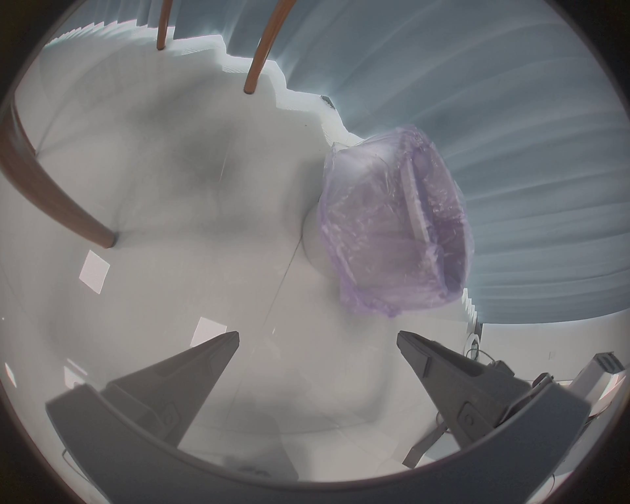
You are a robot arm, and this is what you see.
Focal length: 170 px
> So how far away from us is point 306,364 in this picture? Round it. Tell me briefly.
From where the picture was taken, point 306,364 is about 34 centimetres away.
> Give me the difference in range between point 440,329 and point 262,370, the first being farther. Round it. Tell me briefly.
The range offset of point 440,329 beyond point 262,370 is 40 centimetres.
> Depth-wise, which is further back, point 276,210 or point 192,275? Tell me briefly.
Between point 276,210 and point 192,275, the more distant from the lens is point 276,210.
> For this image, determine the depth of point 263,199. Round it. Tell me briefly.
The z-distance from the camera to point 263,199 is 33 centimetres.
> Camera-to-point 333,407 range? Round it. Tell me briefly.
In this image, the depth of point 333,407 is roughly 34 centimetres.
